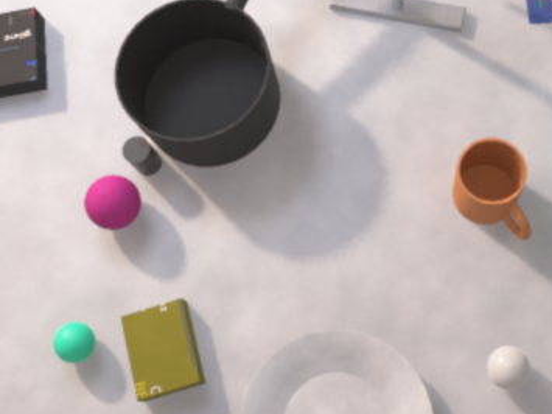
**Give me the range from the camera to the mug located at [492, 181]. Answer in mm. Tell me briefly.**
The z-distance from the camera to the mug located at [492, 181] is 888 millimeters.

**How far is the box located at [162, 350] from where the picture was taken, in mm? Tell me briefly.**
Measured from the camera, the box located at [162, 350] is 874 millimeters away.

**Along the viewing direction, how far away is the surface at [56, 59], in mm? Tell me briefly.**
The camera sees the surface at [56, 59] at a depth of 1015 millimeters.

